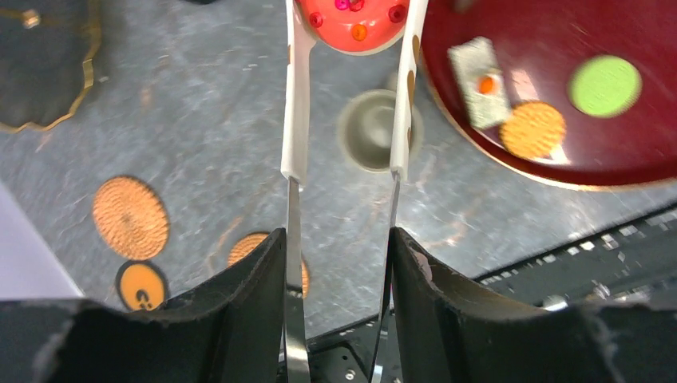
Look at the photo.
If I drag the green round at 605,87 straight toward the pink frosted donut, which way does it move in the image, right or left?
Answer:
left
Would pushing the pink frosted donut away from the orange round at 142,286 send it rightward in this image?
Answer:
yes
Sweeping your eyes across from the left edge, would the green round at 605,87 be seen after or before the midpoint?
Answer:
after
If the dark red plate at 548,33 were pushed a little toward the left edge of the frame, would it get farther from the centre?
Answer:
no
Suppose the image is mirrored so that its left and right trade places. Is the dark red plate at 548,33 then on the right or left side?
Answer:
left
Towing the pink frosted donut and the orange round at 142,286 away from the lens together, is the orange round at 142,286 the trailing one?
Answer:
no
